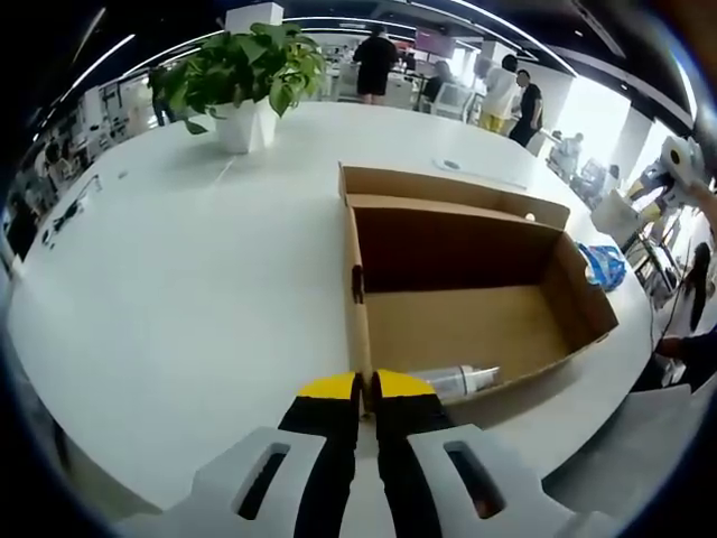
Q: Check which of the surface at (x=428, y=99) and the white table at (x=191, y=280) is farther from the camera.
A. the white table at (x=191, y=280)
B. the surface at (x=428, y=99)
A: B
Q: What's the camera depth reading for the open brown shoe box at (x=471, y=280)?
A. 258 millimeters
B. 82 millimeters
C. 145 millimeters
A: A
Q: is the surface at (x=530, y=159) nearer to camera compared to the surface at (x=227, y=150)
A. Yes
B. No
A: B
